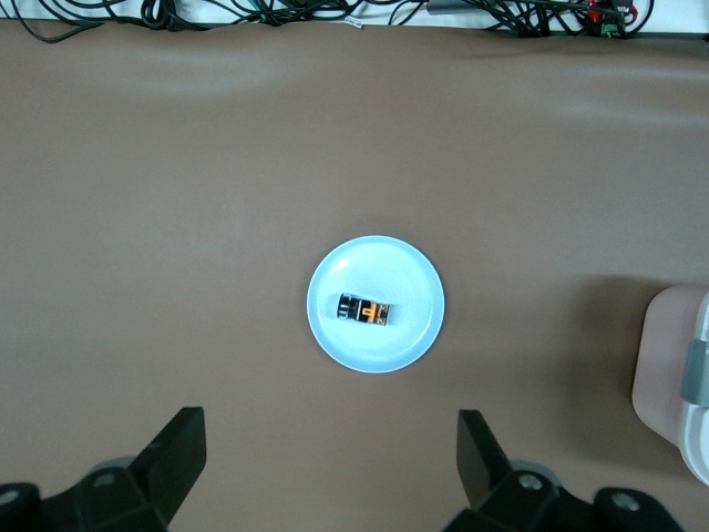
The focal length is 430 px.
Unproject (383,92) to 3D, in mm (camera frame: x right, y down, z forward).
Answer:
(37, -252, 605)

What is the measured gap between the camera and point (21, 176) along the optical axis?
629mm

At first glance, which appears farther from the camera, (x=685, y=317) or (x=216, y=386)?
(x=216, y=386)

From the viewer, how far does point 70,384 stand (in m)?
0.621

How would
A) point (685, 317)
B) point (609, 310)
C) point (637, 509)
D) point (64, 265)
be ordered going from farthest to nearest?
1. point (64, 265)
2. point (609, 310)
3. point (685, 317)
4. point (637, 509)

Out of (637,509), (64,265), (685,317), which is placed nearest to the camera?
(637,509)

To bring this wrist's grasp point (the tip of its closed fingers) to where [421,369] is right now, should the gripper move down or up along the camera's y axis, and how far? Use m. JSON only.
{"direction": "down", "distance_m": 0.075}

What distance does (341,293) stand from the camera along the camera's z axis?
600 millimetres

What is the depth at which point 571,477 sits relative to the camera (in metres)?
0.586

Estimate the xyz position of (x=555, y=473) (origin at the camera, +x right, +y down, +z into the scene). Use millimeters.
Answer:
(272, 280, 587)

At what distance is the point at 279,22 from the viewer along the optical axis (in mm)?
615

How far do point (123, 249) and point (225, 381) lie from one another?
0.242 meters

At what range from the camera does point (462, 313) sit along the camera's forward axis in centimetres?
59.6

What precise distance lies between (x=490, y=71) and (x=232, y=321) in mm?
508

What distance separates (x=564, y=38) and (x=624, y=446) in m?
0.571

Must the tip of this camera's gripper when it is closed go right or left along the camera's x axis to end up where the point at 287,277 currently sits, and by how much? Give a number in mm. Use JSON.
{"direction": "left", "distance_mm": 89}

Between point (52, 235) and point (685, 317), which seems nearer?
point (685, 317)

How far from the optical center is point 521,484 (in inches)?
4.07

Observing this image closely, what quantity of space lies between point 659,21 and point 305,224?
1.859 feet

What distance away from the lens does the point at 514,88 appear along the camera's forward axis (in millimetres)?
597

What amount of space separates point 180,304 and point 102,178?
217 millimetres

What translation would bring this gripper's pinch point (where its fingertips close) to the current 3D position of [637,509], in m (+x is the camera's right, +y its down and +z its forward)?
(0.071, -0.011, -0.072)

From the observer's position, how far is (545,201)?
0.592 meters

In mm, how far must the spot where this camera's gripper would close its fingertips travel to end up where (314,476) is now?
496

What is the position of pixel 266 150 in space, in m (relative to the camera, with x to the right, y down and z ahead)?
(-0.131, -0.172, 0.612)

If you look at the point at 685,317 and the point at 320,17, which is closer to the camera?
the point at 685,317

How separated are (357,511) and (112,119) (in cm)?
66.5
